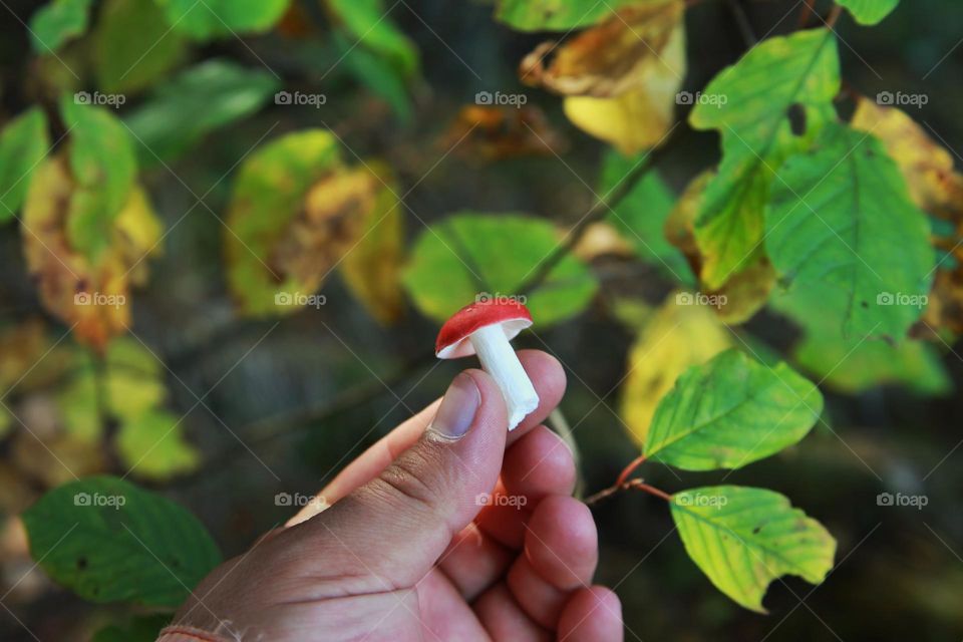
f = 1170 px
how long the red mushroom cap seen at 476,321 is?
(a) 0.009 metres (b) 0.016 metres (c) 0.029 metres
c
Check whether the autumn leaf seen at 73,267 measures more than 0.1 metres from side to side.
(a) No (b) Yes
a
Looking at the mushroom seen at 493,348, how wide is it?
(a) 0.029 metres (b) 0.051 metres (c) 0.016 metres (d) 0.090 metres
a
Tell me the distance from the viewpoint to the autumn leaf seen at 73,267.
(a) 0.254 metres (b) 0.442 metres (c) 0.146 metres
b
